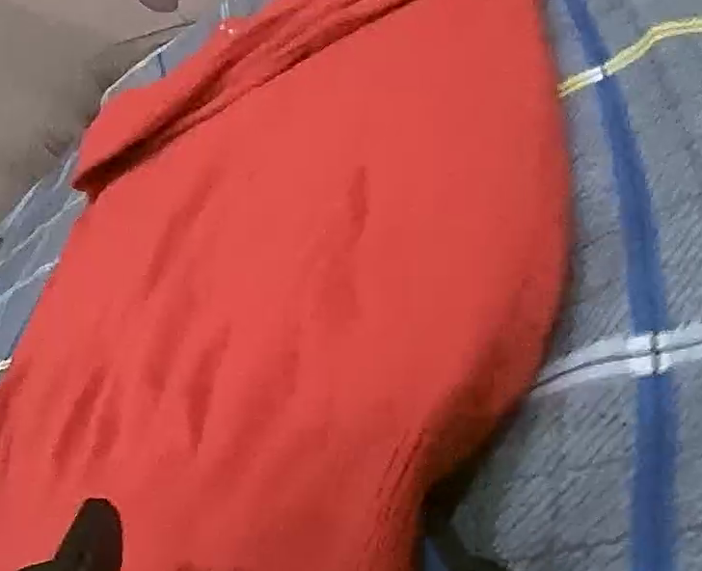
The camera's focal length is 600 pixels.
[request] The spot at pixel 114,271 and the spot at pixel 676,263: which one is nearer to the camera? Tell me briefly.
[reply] Going with the spot at pixel 676,263.
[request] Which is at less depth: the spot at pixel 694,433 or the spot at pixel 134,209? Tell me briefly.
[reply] The spot at pixel 694,433 is closer to the camera.
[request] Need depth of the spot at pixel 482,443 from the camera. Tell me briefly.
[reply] The depth is 0.121 metres.
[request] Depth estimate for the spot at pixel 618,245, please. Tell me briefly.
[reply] 0.132 metres or so.
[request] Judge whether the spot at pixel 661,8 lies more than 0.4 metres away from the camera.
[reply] No.
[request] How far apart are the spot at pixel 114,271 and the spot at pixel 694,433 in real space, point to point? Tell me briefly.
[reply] Close to 0.294 metres.
